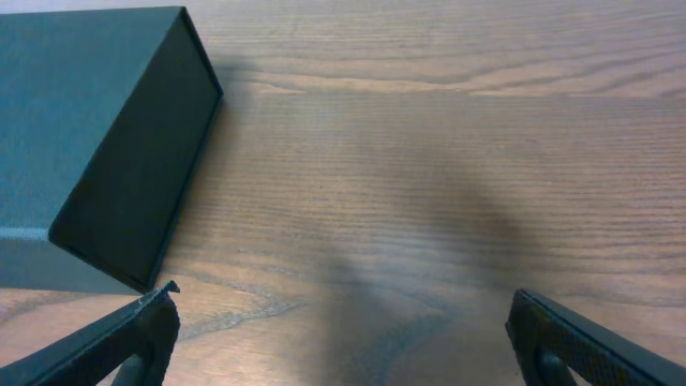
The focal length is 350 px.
How far is the surface at (45,87) from me, looking through this camera, in m? No need to be exact.
roughly 0.20 m
Which is closer to where the photo was taken from, the surface at (669,178) or the surface at (65,231)?
the surface at (65,231)
Am I right that the surface at (353,235) is closer to the camera than the surface at (560,349), or not? True or false?
false
How far into the scene is the surface at (457,254), counting from the camera, in m? No need to be exact.
roughly 0.21 m
What's the depth of the surface at (479,177) in this frame, in m? No need to be exact.
roughly 0.24 m
Work out how far the surface at (669,178) is from the surface at (65,231). Answer in m. No need to be exact.
roughly 0.35 m
Estimate the true distance between the surface at (560,349) and the surface at (353,235). Answer in m. No need to be exact.
roughly 0.15 m
